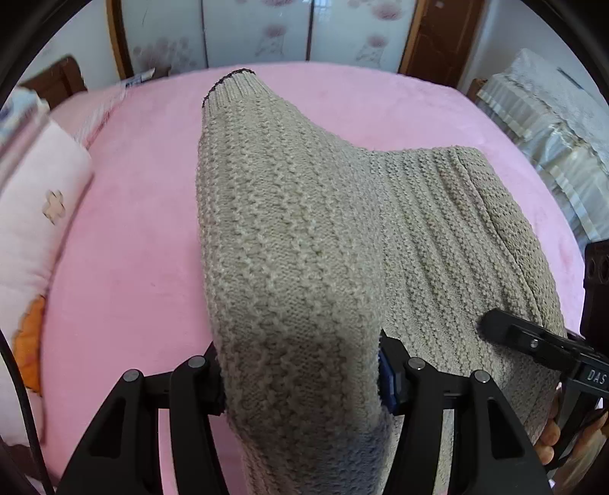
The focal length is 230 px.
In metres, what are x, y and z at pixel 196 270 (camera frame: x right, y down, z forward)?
(-0.153, 0.016, 0.315)

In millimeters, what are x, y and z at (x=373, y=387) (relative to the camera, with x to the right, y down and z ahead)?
(26, 47, 76)

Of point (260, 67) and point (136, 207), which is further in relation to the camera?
point (260, 67)

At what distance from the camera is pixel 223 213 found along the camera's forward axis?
8.7 centimetres

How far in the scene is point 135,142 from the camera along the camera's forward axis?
482 mm

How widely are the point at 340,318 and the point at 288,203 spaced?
0.046 m

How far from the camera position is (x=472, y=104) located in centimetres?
78.7

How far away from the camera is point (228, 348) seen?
74mm

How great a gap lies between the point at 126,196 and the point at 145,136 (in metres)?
0.260

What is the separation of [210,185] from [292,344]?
74 millimetres

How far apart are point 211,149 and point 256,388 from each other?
107 millimetres

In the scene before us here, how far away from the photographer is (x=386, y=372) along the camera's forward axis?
7.9cm

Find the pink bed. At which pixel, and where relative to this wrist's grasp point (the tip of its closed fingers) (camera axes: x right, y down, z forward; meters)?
(126, 248), offset (-0.307, -0.054, 0.196)

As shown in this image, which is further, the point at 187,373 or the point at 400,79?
the point at 400,79

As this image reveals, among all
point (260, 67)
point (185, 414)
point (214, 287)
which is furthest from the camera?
point (260, 67)

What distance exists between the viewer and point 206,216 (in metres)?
0.091

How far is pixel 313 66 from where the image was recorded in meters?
0.785

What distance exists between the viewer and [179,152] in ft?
1.492
